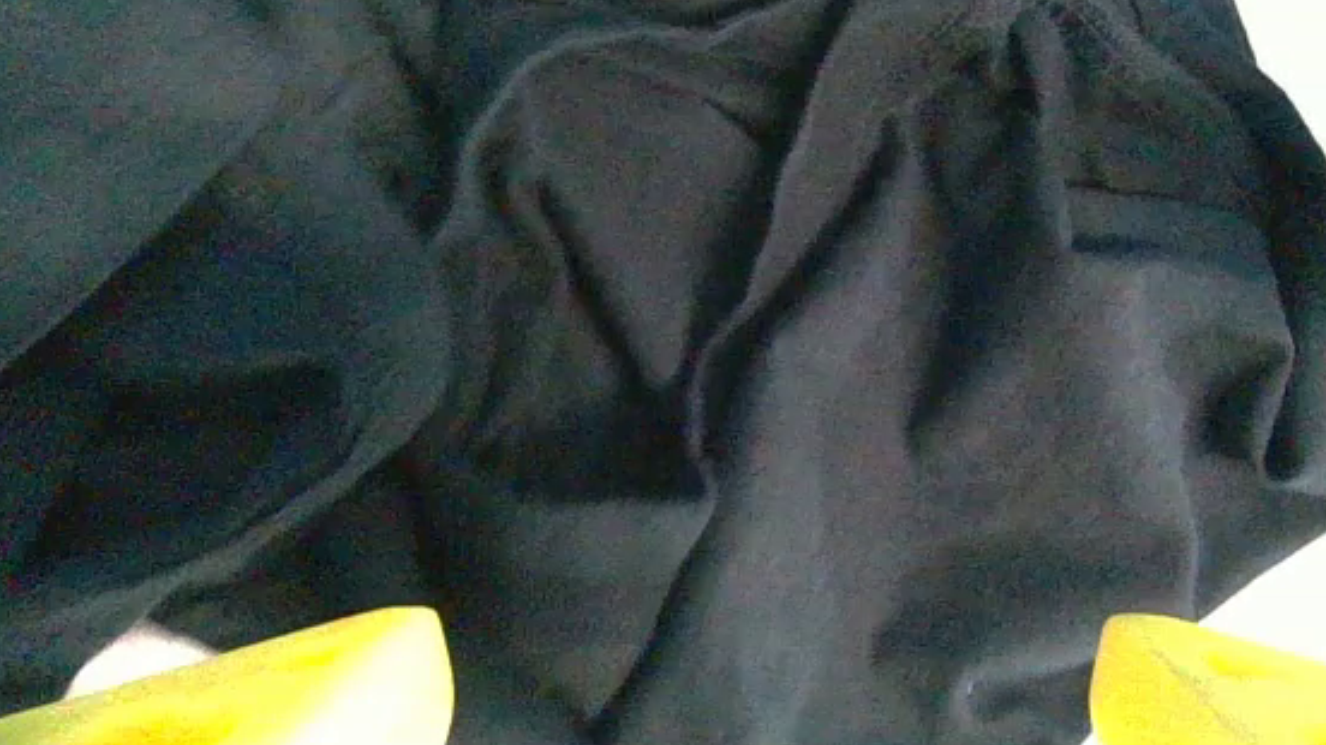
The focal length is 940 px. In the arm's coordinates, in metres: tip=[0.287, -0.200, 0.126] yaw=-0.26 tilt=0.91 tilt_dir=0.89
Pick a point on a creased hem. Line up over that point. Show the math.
Creased hem: at (784, 705)
Going straight down, the gripper lands at: (556, 652)
Offset right in the picture ≈ 0.048 m
Offset up in the picture ≈ -0.010 m
Picture right, in the arm's axes = (cos(yaw), sin(yaw)) = (cos(-0.26), sin(-0.26)) = (0.966, -0.257)
Picture up, in the arm's axes = (-sin(yaw), cos(yaw)) = (0.257, 0.966)
Move = offset right × picture right + offset up × picture up = 0.048 × (0.966, -0.257) + (-0.010) × (0.257, 0.966) = (0.044, -0.022) m
New position = tip + move = (0.287, -0.200) + (0.044, -0.022) = (0.331, -0.222) m
Distance to move = √(0.044² + (-0.022)²) = 0.049 m
Lined up before moving (within 0.02 m)? 0.049 ≥ 0.02, so no
